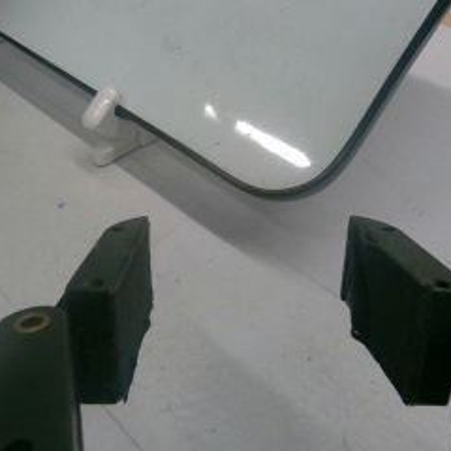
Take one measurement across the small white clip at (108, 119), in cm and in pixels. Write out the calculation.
Actual span ≈ 3.4 cm
Edge pixels: (96, 97), (126, 153)
Span in pixels = √((126 - 96)² + (153 - 97)²) = 64 px
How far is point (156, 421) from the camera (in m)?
0.136
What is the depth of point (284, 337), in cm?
15.7
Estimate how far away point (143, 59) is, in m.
0.197
